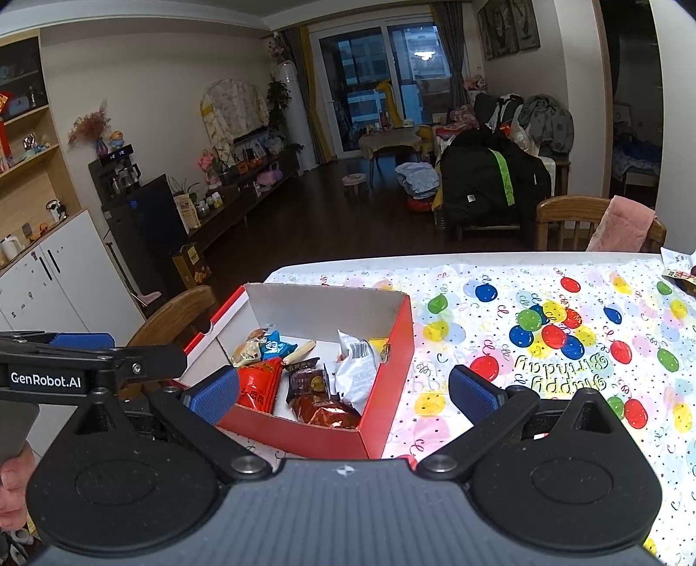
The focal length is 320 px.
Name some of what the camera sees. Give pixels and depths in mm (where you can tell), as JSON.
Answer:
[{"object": "balloon-print cloth", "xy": [544, 348], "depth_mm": 417}, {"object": "red cardboard box", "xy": [396, 348], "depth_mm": 382}, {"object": "dark snack packet", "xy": [685, 279]}]

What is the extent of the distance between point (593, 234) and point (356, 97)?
4513 mm

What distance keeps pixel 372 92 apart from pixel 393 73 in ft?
1.458

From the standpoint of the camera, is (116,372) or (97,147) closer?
(116,372)

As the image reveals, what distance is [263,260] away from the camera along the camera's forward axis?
250.8cm

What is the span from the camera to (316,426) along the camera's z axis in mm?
286

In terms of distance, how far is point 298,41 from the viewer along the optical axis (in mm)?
3736

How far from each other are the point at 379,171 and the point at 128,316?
315.9 cm

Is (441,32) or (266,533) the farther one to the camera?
(441,32)

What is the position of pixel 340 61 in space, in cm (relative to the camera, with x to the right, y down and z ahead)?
(-5.3, -342.9, 401.4)

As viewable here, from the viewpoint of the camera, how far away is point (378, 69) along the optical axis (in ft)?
13.060

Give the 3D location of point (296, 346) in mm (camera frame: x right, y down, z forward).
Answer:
(-74, 86, 495)

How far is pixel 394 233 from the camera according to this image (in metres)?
2.424

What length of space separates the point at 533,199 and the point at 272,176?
3.016m

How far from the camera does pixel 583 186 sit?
1699 millimetres

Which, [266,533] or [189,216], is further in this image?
[189,216]

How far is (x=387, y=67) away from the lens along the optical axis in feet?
12.899

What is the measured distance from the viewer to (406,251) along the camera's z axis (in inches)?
85.45
